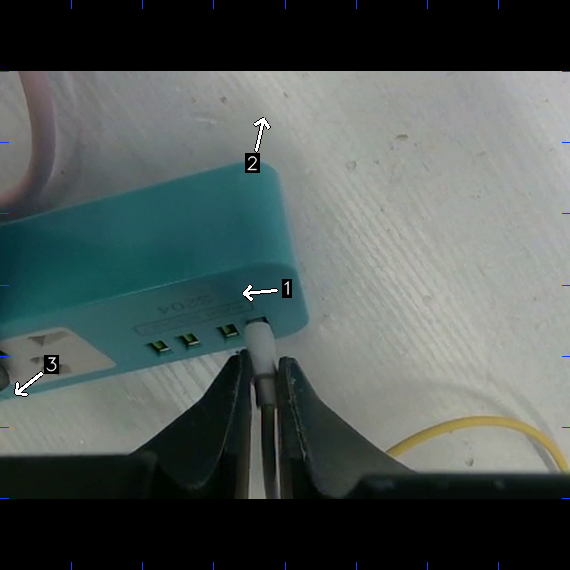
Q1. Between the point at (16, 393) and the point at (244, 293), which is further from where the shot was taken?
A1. The point at (16, 393).

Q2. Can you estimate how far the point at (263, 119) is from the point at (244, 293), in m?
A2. 0.075 m.

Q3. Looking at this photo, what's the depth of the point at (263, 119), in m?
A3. 0.175 m.

